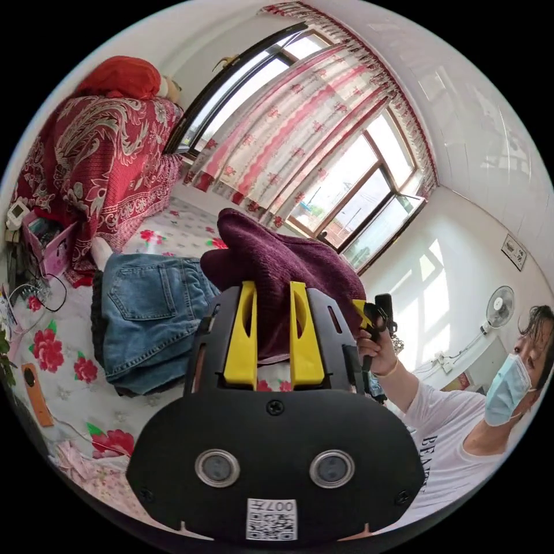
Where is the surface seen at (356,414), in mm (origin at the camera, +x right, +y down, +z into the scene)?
(27, 47, 42)

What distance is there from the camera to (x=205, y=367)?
6.3 cm

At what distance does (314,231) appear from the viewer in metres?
2.311

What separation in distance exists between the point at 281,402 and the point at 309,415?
11 mm

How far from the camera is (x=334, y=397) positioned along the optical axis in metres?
0.048

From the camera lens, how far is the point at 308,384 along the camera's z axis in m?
0.062

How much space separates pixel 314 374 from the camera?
6.3 centimetres

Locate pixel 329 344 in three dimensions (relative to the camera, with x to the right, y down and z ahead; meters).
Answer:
(0.025, 0.031, 0.075)

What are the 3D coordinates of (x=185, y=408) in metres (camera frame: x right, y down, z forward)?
(-0.033, 0.045, 0.042)

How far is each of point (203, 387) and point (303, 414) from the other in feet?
0.134

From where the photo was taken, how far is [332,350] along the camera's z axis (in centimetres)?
7.2

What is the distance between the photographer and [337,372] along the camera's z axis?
2.48 inches

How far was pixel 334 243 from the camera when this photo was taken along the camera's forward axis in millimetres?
2629

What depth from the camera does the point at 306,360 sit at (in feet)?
0.225
